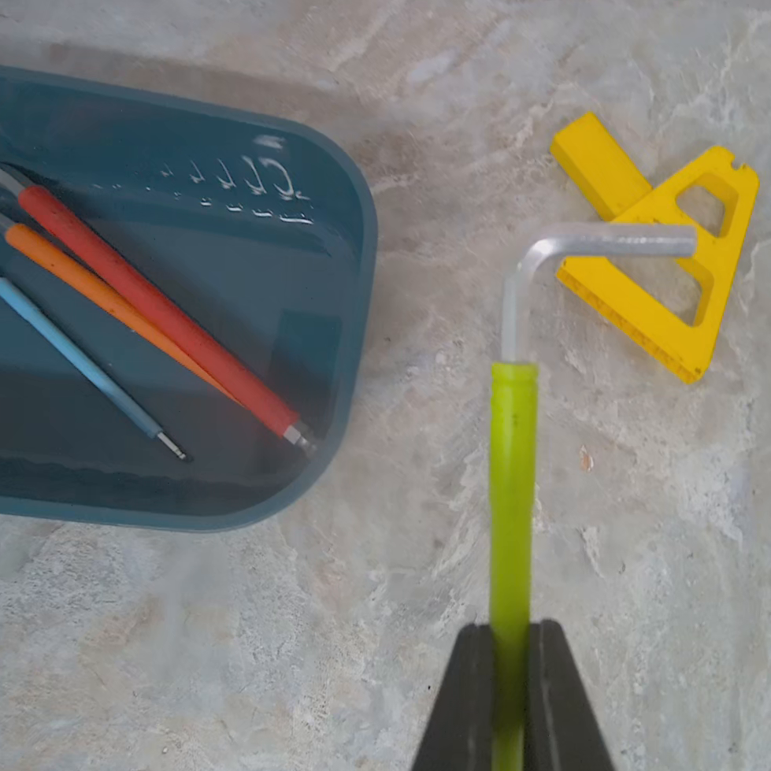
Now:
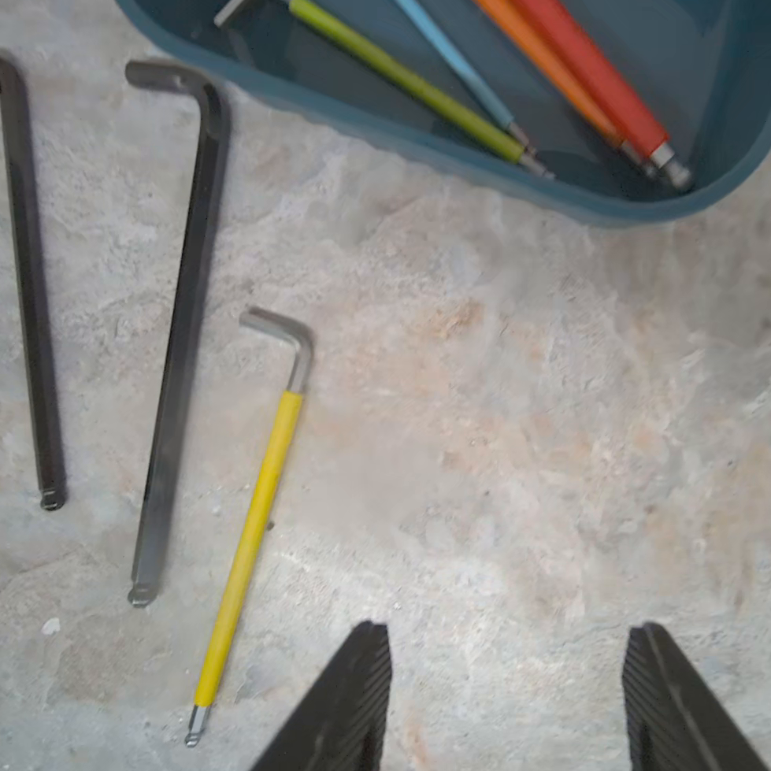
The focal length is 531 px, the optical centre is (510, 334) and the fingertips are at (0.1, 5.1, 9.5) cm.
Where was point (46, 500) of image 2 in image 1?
out of view
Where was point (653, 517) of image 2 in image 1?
[364, 770]
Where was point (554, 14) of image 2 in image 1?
[179, 330]
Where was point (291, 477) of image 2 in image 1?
out of view
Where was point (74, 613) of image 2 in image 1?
out of view
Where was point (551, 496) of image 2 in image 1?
out of view
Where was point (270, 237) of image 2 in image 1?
out of view
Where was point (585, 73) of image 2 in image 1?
[214, 375]
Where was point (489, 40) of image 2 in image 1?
[140, 350]
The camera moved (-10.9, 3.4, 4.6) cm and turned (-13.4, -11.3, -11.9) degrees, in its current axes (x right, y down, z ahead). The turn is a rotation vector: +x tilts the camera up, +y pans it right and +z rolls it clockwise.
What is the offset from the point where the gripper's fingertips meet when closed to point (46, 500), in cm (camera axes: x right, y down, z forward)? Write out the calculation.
Same point in image 1: out of view, so can't triangulate
Estimated depth ≈ 24.5 cm
Right of the camera ≈ -21.4 cm
Down from the camera ≈ 7.1 cm
Offset = (right, down, depth) - fingertips = (-21.4, 7.1, 24.5) - (0.1, 5.1, 9.5) = (-21.5, 2.0, 15.0) cm
Is that point where the fingertips would close? no
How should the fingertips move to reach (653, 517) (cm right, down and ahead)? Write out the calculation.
Same point in image 1: (364, 770)
Lens distortion: small
With the camera's turn undone = (364, 770) rotated by (13.4, 11.3, 11.9) degrees = (424, 559)
Shift in x = 424 - 653 = -229 px
Pixels from centre = 424 - 510 = -86 px
Depth = (focal length · move right - pixels from centre · move ahead) / shift = (531 · (-10.9) - (-86) · 4.6) / (-229) = (-5787.9 - (-395.6)) / (-229) = -5392.3 / (-229) = 23.5 cm
Right of the camera ≈ 6.4 cm
Down from the camera ≈ 7.5 cm
Offset = (right, down, depth) - fingertips = (6.4, 7.5, 23.5) - (0.1, 5.1, 9.5) = (6.3, 2.4, 14.0) cm
Is that point where the fingertips would close? no
